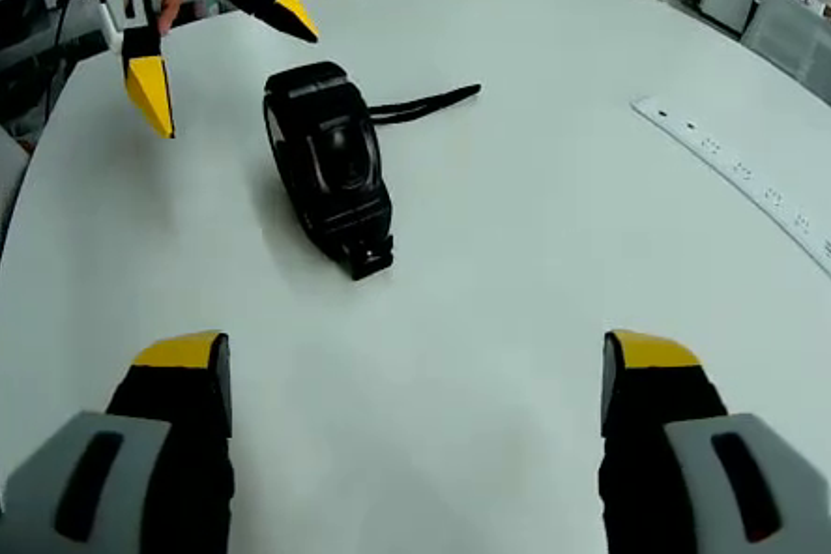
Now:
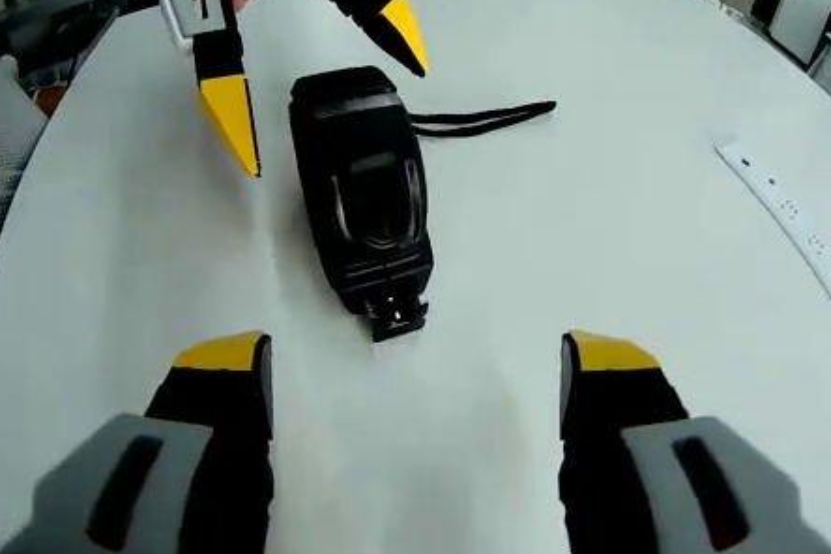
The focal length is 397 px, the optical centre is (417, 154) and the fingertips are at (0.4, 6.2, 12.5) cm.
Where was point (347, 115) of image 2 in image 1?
[313, 92]
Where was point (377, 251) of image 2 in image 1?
[347, 194]
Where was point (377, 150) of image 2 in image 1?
[338, 114]
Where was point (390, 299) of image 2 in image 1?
[361, 241]
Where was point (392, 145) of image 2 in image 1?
[348, 110]
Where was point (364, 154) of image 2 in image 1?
[328, 118]
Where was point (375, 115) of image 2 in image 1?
[334, 90]
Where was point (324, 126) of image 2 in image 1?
[297, 101]
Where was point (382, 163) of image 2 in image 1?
[343, 121]
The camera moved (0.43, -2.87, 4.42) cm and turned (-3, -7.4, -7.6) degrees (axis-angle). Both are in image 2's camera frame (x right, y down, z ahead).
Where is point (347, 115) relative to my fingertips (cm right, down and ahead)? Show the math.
Match in image 1: (313, 92)
Lens distortion: small
Corrected for the turn = (313, 92) rotated by (3, 7.4, 7.6) degrees = (376, 63)
Disparity in y = 63 - 115 = -52 px
Pixels from centre = 63 - 154 = -91 px
Depth = (focal length * move down - pixels from centre * move ahead) / disparity = (397 * (-2.87) - (-91) * 4.42) / (-52) = (-1139.39 - (-402.22)) / (-52) = -737.17 / (-52) = 14.2 cm
Right of the camera = (x - centre x) * depth / focal length = (347 - 417) * 14.2 / 397 = -2.5 cm
Down from the camera = (y - centre y) * depth / focal length = (115 - 154) * 14.2 / 397 = -1.4 cm
Offset = (right, down, depth) - fingertips = (-2.5, -1.4, 14.2) - (0.4, 6.2, 12.5) = (-2.9, -7.6, 1.7) cm
Between the fingers? no
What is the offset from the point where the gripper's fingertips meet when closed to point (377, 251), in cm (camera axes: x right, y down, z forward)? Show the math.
Match in image 1: (347, 194)
Lens distortion: small
Corrected for the turn = (347, 194) rotated by (3, 7.4, 7.6) degrees = (396, 167)
Disparity in y = 167 - 251 = -84 px
Pixels from centre = 167 - 154 = 13 px
Depth = (focal length * move down - pixels from centre * move ahead) / disparity = (397 * (-2.87) - 13 * 4.42) / (-84) = (-1139.39 - 57.46) / (-84) = -1196.85 / (-84) = 14.2 cm
Right of the camera = (x - centre x) * depth / focal length = (377 - 417) * 14.2 / 397 = -1.4 cm
Down from the camera = (y - centre y) * depth / focal length = (251 - 154) * 14.2 / 397 = 3.5 cm
Offset = (right, down, depth) - fingertips = (-1.4, 3.5, 14.2) - (0.4, 6.2, 12.5) = (-1.8, -2.7, 1.7) cm
Between the fingers? no
